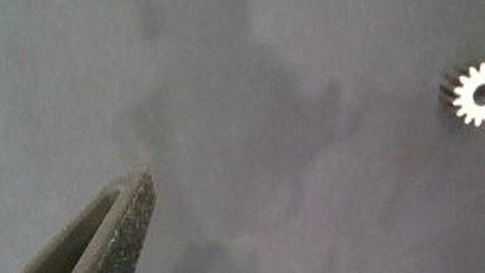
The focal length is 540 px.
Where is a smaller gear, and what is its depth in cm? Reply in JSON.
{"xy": [475, 85], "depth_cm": 35.6}
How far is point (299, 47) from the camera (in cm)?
34.9
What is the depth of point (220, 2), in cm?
33.0
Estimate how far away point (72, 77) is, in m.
0.332
